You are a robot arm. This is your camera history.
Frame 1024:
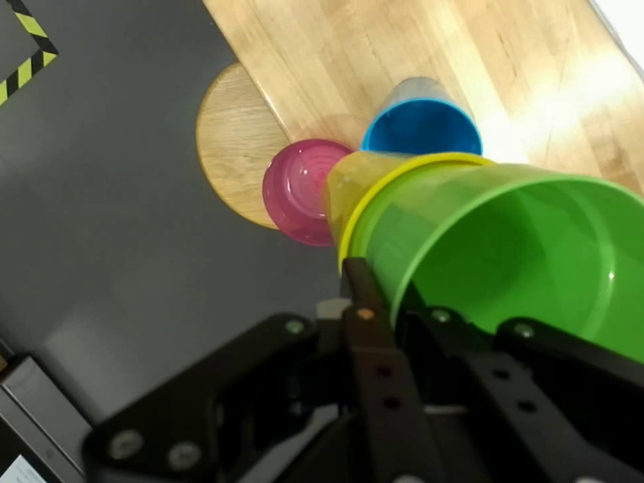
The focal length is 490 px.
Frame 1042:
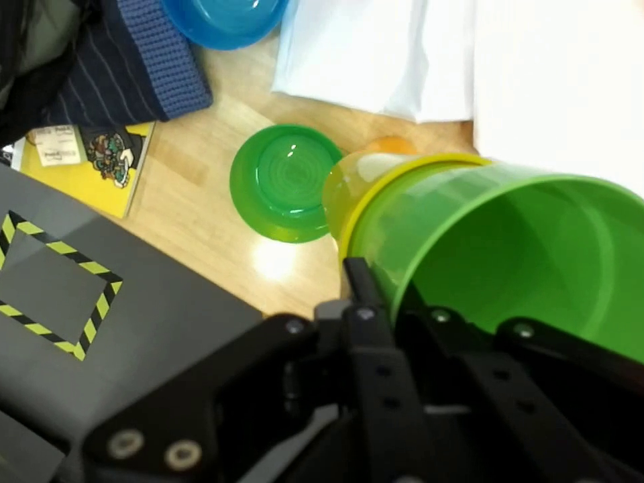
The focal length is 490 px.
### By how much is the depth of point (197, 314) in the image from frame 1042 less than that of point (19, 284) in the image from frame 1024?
28.3cm

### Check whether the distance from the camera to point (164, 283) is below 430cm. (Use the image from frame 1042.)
yes

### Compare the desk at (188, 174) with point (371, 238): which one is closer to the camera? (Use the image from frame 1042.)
point (371, 238)

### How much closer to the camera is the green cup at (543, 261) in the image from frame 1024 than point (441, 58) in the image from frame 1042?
22.3cm

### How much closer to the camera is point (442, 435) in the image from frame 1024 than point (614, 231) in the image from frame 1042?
9.2cm

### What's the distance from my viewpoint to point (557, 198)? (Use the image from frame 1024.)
19.8cm

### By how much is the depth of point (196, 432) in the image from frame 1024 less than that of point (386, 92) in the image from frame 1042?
38.2cm

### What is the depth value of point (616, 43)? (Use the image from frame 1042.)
43.5cm

